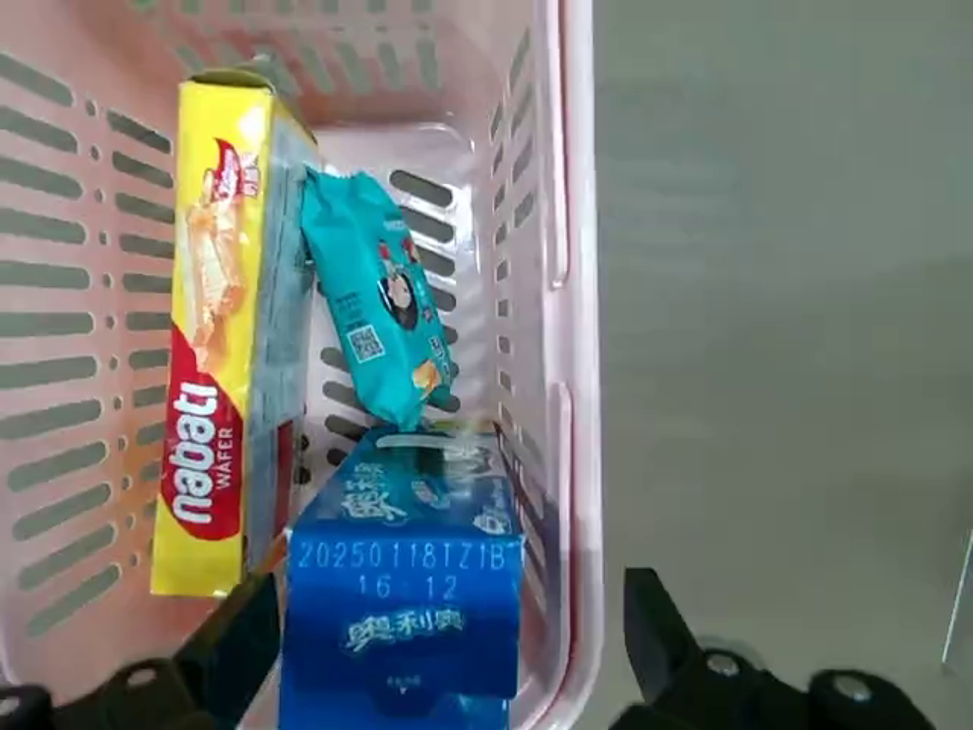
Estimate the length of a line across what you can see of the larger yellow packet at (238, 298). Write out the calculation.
Real size ~ 20.0 cm
Endpoints: (221, 594), (252, 73)
Size in the image = sqrt((252 - 221)**2 + (594 - 73)**2) = 522 px
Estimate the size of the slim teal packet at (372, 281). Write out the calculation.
Real size ~ 11.9 cm
Endpoints: (339, 177), (418, 421)
Size in the image = sqrt((418 - 339)**2 + (421 - 177)**2) = 256 px
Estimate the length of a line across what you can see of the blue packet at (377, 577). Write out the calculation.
Real size ~ 5.7 cm
Endpoints: (288, 576), (520, 579)
Size in the image = sqrt((520 - 288)**2 + (579 - 576)**2) = 232 px
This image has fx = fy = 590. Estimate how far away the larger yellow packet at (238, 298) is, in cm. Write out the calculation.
Distance = focal length * real size / size in the image = 590 * 20.0 / 522 = 22.6 cm
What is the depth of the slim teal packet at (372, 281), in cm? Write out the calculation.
Distance = focal length * real size / size in the image = 590 * 11.9 / 256 = 27.4 cm
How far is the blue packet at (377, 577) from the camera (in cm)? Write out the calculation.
Distance = focal length * real size / size in the image = 590 * 5.7 / 232 = 14.5 cm
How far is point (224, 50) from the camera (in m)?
0.240
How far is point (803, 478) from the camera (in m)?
0.333
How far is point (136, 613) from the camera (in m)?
0.233
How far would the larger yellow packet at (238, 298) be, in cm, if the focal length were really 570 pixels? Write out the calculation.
Distance = focal length * real size / size in the image = 570 * 20.0 / 522 = 21.8 cm
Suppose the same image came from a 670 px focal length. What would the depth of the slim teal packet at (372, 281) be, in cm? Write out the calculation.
Distance = focal length * real size / size in the image = 670 * 11.9 / 256 = 31.1 cm
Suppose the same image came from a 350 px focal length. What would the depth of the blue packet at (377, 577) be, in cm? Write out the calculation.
Distance = focal length * real size / size in the image = 350 * 5.7 / 232 = 8.6 cm
